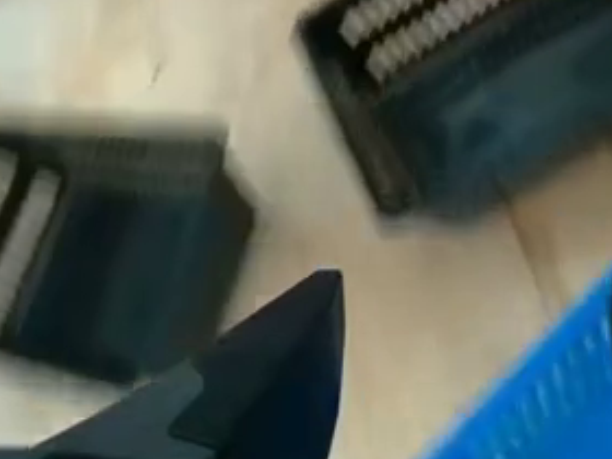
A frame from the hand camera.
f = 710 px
> Checking: how far is the spot at pixel <248, 370> from my camera right now? No need to be exact. Reply in plain English.
Looking through the camera, the spot at pixel <248, 370> is about 7cm away.
> Checking: how far is the spot at pixel <534, 68> from my camera right now? No need to be exact. Reply in plain English.
Looking through the camera, the spot at pixel <534, 68> is about 29cm away.
> Checking: how far is the spot at pixel <558, 158> from my camera right now? No need to be exact. Reply in plain English.
Looking through the camera, the spot at pixel <558, 158> is about 27cm away.
> Checking: how far is the spot at pixel <554, 145> from my camera right now? No need to be exact. Reply in plain English.
Looking through the camera, the spot at pixel <554, 145> is about 25cm away.
> Checking: how far is the spot at pixel <337, 307> from my camera right now? No need to be exact. Reply in plain English.
Looking through the camera, the spot at pixel <337, 307> is about 10cm away.
> Checking: how far is the spot at pixel <248, 350> from my camera right now? No need to be exact. Reply in plain English.
Looking through the camera, the spot at pixel <248, 350> is about 8cm away.
> how far is it the spot at pixel <534, 68> to the spot at pixel <337, 307>
No need to be exact. Reply in plain English.
The direct distance between the spot at pixel <534, 68> and the spot at pixel <337, 307> works out to 23cm.
> From where this photo was taken, how far away is the spot at pixel <610, 455>? No need to be exact. Reply in plain English.
The camera depth at the spot at pixel <610, 455> is 23cm.
